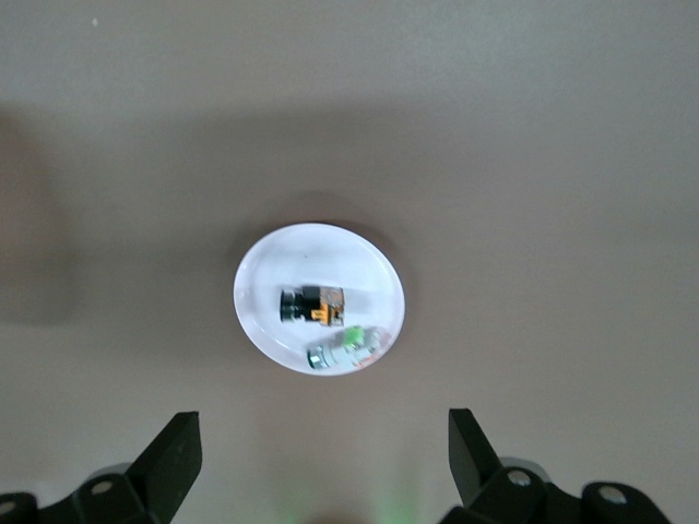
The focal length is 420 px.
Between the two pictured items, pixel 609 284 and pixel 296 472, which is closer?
pixel 609 284

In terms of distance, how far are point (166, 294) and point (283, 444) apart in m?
0.26

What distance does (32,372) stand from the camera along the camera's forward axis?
55.7 centimetres

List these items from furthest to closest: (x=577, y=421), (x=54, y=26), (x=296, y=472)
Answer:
(x=296, y=472) > (x=577, y=421) > (x=54, y=26)

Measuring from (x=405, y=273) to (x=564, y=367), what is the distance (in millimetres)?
217

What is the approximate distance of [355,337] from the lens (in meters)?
0.47

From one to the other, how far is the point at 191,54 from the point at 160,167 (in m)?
0.12

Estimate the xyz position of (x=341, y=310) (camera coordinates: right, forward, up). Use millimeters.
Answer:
(-11, 442, -49)

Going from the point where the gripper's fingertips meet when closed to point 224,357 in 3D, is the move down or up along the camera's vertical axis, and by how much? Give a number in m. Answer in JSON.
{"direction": "down", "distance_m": 0.056}

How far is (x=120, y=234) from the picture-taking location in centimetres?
46.3

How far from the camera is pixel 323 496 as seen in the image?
60.3cm

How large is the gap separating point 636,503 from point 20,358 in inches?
26.77

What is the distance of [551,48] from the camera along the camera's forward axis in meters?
0.35

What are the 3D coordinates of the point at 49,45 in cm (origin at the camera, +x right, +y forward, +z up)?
(-28.2, 39.0, 20.4)

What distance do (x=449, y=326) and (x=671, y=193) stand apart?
0.813ft

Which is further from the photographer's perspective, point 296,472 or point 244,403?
point 296,472

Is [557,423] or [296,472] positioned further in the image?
[296,472]

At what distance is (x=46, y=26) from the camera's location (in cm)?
38.4

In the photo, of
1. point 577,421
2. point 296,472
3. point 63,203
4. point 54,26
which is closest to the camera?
point 54,26

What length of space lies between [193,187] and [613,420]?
1.813ft

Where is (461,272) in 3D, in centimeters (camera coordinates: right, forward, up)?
(11.5, 44.4, -0.9)

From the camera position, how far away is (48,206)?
45.7cm

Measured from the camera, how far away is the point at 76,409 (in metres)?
0.58

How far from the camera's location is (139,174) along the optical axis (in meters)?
0.43

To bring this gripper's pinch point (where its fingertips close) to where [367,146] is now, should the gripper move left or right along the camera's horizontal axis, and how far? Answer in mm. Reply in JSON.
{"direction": "right", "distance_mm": 25}

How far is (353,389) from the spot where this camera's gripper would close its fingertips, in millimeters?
369

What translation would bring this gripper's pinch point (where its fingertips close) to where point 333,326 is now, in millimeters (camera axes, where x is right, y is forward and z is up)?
(-9, 282, -7)
